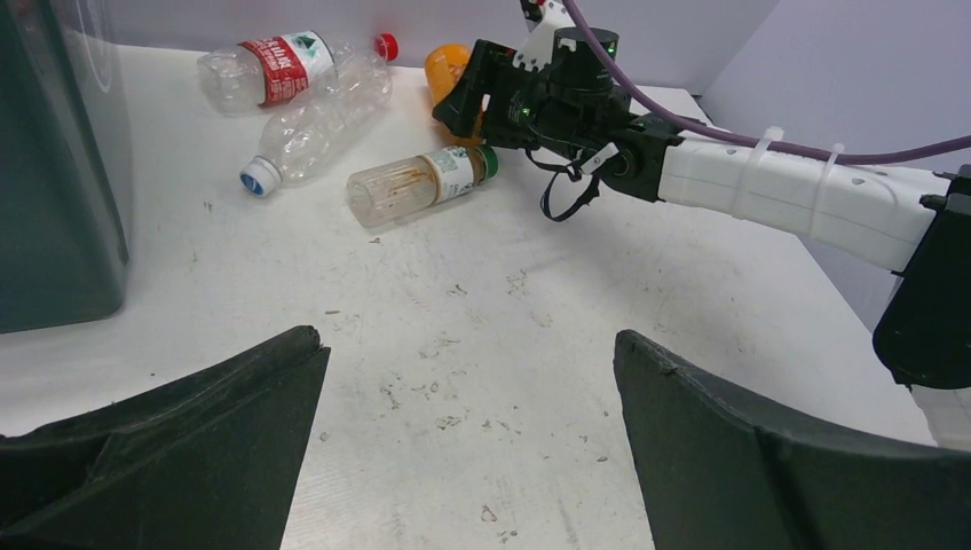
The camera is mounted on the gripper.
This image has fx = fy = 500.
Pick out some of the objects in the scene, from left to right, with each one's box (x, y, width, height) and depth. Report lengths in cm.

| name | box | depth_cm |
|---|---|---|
| dark green plastic bin | [0, 0, 132, 332] | 24.7 |
| clear plastic bottle | [197, 31, 201, 84] | 49.7 |
| clear plastic bottle | [240, 52, 152, 145] | 48.7 |
| clear plastic bottle | [347, 146, 151, 82] | 47.0 |

